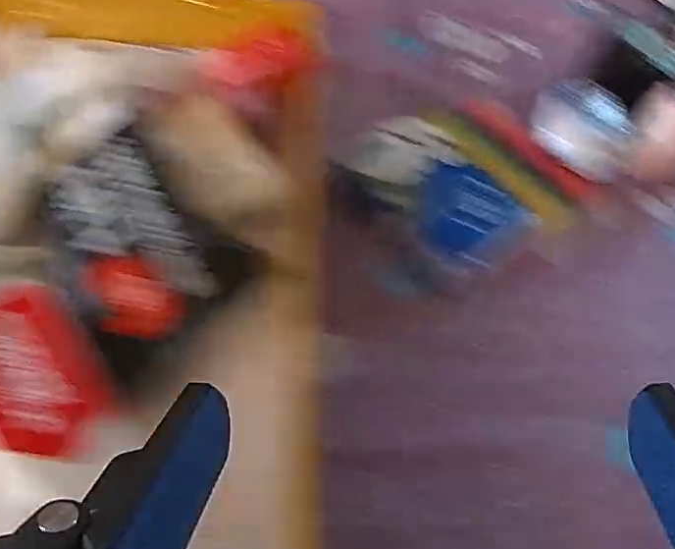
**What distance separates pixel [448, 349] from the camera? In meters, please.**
Maybe 0.230 m.

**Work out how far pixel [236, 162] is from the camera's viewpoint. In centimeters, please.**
Somewhere near 24.0 cm.

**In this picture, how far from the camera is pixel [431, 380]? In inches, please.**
About 8.7 in from the camera.

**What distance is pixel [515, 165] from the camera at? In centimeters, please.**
I'd say 27.2 cm.

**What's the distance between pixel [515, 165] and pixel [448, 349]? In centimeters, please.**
~9.9 cm

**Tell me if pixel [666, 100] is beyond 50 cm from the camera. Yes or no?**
no

